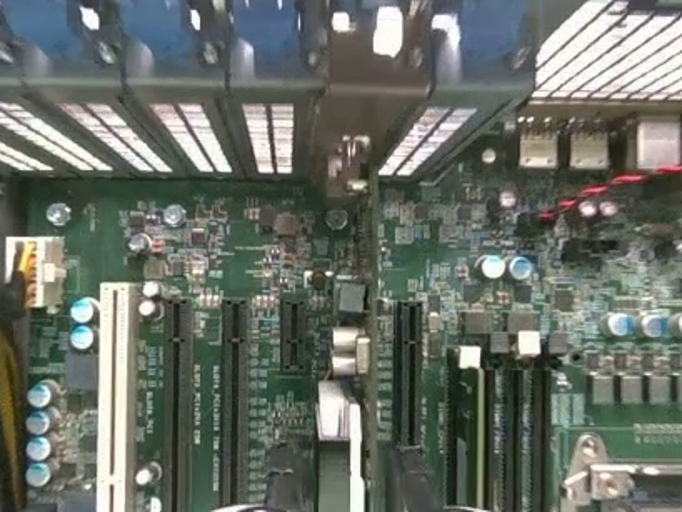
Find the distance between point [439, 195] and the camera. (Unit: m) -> Roughly 0.243 m.
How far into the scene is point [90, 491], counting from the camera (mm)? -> 224 mm from the camera.
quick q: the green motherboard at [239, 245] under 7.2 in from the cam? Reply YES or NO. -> NO.
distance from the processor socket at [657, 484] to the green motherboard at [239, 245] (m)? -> It's about 0.174 m.
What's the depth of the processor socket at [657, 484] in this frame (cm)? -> Roughly 24.0 cm.
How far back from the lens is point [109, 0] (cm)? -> I'd say 12.0 cm.
